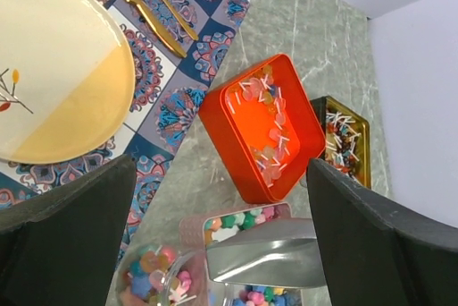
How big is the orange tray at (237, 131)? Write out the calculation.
Actual size ≈ 19.1 cm
Edges: (238, 75), (295, 183)
Size in the image = √((295 - 238)² + (183 - 75)²) = 122 px
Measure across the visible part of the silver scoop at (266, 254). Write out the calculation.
Actual size ≈ 6.2 cm
Edges: (266, 222), (266, 285)
Size in the image = 285 - 222 = 63 px
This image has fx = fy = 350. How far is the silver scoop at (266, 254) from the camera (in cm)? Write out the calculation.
Depth = focal length · actual size / size in the image = 350 · 6.2 / 63 = 34.4 cm
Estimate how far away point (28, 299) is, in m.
0.07
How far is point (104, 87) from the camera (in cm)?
40.2
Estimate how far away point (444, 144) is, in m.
0.87
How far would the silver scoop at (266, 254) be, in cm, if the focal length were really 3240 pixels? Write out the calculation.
Depth = focal length · actual size / size in the image = 3240 · 6.2 / 63 = 318.9 cm
